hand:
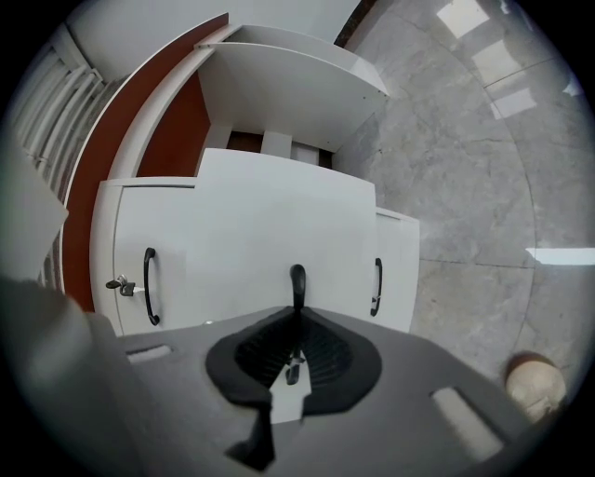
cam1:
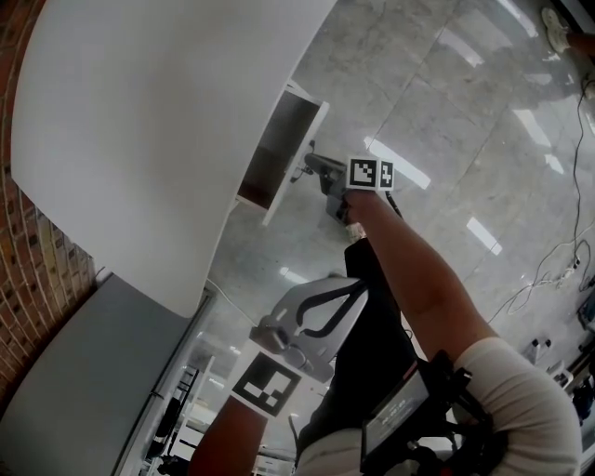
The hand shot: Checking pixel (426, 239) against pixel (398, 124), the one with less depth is pixel (426, 239).
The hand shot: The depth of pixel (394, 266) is 28.7 cm.
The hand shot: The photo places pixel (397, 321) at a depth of 28.6 cm.
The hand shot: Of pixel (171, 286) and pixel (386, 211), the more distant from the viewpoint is pixel (386, 211).
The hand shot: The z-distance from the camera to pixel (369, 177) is 54.3 cm.
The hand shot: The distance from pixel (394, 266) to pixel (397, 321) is 14.8 cm.
